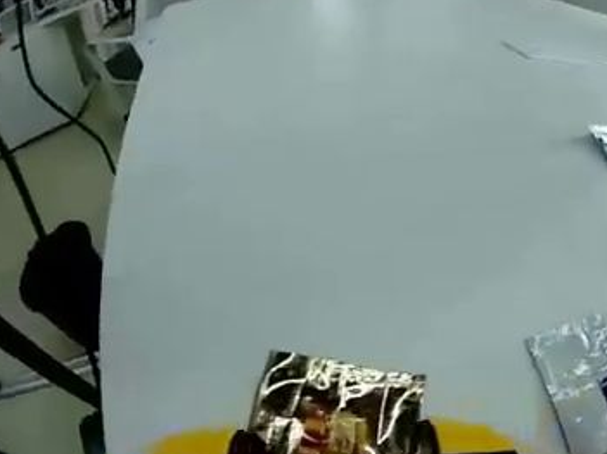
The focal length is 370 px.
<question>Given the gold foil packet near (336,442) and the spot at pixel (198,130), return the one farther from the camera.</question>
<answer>the spot at pixel (198,130)</answer>
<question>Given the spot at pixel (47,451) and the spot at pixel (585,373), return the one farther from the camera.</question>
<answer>the spot at pixel (47,451)</answer>
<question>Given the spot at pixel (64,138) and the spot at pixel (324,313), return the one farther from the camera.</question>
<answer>the spot at pixel (64,138)</answer>
